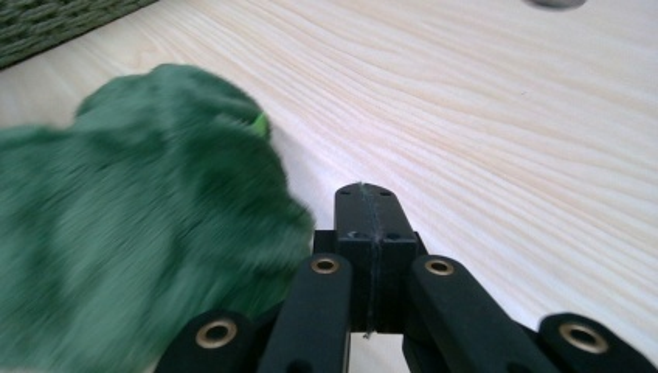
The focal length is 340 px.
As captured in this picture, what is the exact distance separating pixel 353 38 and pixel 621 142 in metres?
0.18

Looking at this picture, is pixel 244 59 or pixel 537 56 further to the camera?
pixel 244 59

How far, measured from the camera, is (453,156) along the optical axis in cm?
18.8

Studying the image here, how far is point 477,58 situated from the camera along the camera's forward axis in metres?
0.23

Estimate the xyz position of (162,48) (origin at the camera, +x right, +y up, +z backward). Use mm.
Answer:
(-139, 116, -281)

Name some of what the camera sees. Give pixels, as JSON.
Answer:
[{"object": "toy", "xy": [140, 226]}]

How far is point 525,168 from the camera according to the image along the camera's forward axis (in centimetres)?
17.8

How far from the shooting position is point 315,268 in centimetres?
7.2

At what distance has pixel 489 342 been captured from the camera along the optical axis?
5.2 centimetres

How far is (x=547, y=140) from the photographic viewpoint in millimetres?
187

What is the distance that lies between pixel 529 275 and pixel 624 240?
0.159ft

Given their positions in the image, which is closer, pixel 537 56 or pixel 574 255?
pixel 574 255

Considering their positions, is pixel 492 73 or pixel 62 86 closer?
pixel 492 73

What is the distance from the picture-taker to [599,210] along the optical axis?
6.33 inches

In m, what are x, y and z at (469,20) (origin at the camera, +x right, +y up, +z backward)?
(0.110, 0.129, -0.259)

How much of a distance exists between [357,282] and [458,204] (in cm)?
11.0

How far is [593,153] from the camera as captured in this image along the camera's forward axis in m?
0.18

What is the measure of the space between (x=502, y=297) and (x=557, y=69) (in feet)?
0.54
